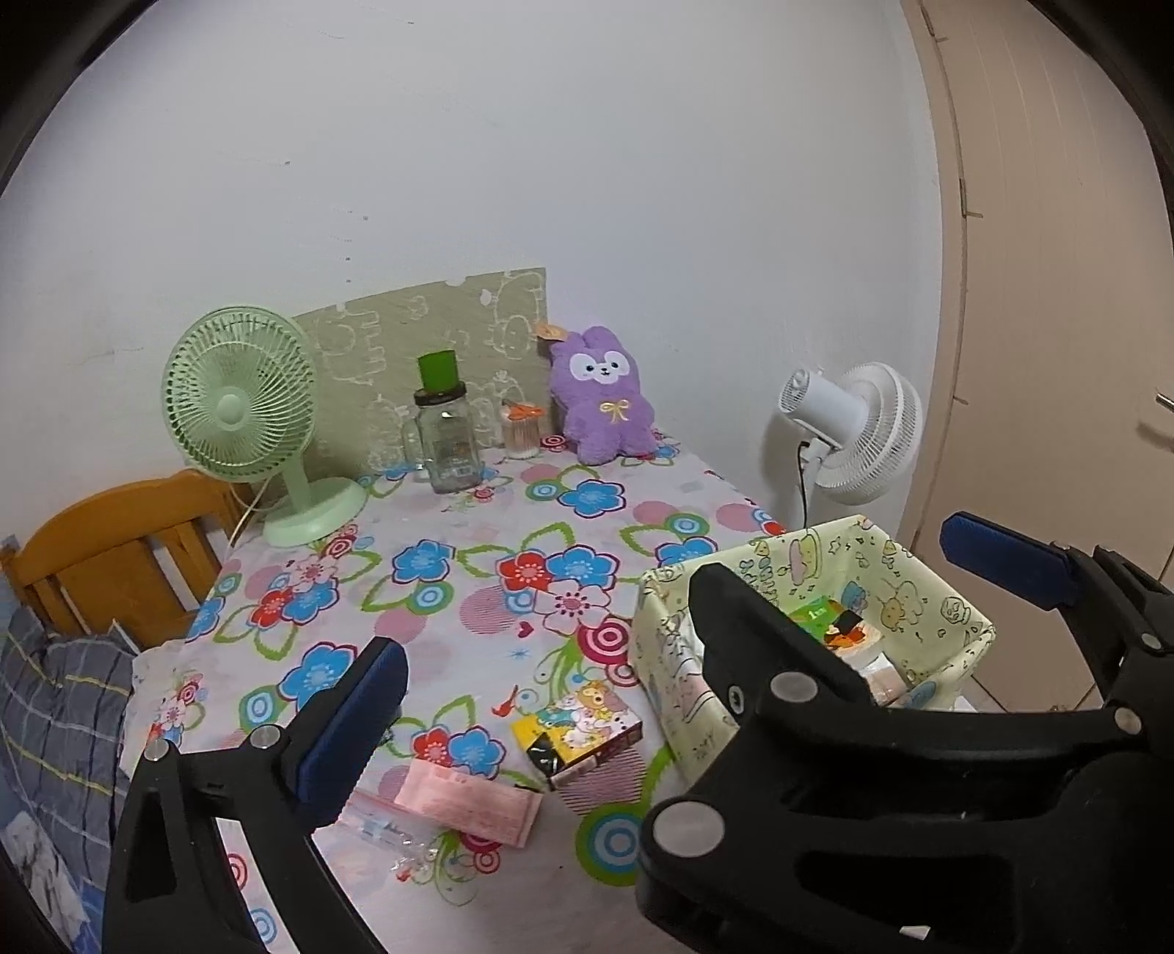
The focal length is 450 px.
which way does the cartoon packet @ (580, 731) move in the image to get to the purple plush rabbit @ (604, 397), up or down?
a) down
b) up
b) up
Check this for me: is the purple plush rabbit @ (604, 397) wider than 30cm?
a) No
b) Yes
a) No
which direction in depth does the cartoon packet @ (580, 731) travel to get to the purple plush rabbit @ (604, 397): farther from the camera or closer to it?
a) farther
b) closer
a) farther
